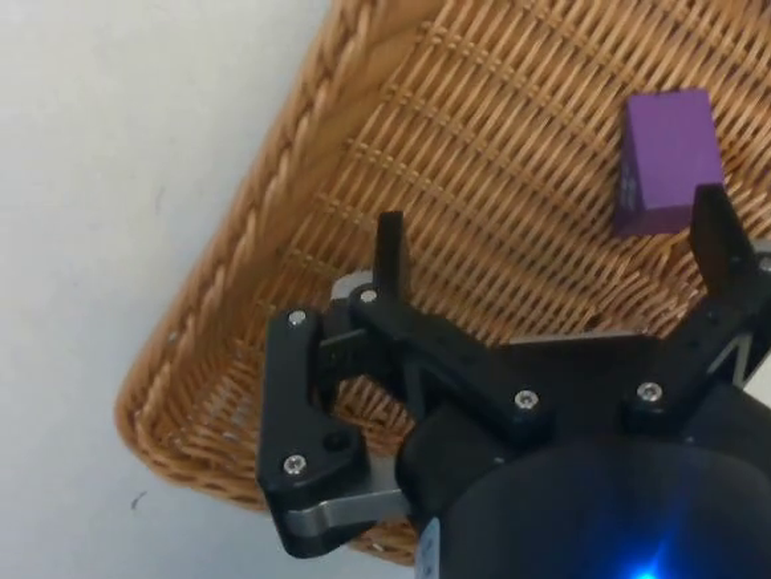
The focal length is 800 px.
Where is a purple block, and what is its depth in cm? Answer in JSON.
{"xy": [670, 152], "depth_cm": 29.0}
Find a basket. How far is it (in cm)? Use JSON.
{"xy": [467, 116], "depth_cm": 30.3}
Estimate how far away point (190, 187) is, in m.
0.326
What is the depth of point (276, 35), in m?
0.293
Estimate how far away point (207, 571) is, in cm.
45.4
